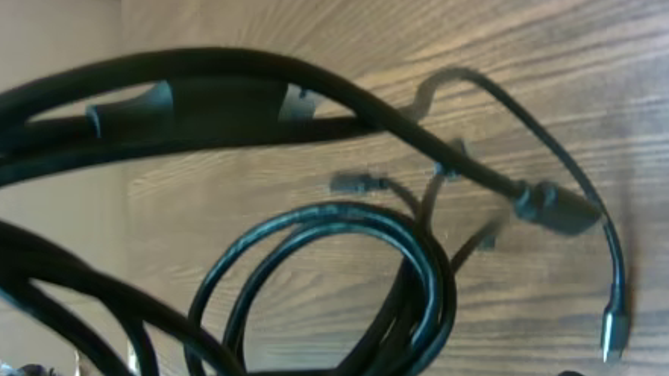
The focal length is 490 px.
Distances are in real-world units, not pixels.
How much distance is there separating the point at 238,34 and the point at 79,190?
0.54 m

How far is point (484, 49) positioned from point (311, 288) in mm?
262

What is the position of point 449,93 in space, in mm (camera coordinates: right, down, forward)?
(78, -64, 344)

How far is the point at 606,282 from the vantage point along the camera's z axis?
0.26 meters

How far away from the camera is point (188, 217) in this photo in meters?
0.71

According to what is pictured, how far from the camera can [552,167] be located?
286mm

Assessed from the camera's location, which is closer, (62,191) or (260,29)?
(260,29)

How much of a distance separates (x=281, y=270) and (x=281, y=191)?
8.2 cm

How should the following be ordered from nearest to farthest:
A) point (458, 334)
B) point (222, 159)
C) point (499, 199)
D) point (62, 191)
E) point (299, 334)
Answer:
point (499, 199), point (458, 334), point (299, 334), point (222, 159), point (62, 191)

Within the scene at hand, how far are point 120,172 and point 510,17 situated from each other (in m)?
0.86

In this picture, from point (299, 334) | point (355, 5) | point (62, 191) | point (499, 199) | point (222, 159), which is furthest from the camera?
point (62, 191)

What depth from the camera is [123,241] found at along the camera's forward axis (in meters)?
0.96

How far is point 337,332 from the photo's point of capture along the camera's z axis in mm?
437

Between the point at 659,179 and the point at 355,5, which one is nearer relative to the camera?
the point at 659,179

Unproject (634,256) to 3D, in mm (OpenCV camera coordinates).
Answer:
(151, 35, 252)

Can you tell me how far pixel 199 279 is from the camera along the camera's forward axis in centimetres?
67.7

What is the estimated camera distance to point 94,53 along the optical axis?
97.4 centimetres

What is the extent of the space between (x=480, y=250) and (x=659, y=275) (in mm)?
101

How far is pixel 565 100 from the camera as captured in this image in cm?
28.2

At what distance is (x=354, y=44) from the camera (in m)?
0.42

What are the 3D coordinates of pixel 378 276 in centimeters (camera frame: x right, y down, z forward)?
(3.5, 7.2, 39.5)

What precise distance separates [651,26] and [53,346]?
97.6 centimetres

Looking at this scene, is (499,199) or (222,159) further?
(222,159)
